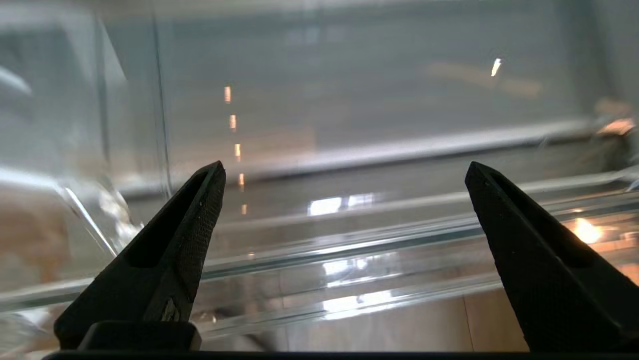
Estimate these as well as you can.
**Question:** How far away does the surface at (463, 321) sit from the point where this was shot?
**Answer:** Somewhere near 1.042m.

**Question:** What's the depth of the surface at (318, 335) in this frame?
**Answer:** About 1.014m from the camera.

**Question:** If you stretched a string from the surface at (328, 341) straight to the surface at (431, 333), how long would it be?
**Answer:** Close to 0.336m.

